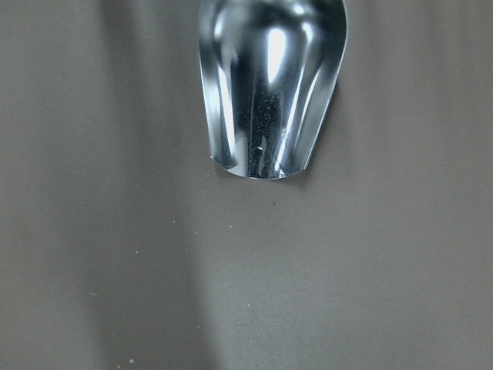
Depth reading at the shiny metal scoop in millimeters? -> 251 mm
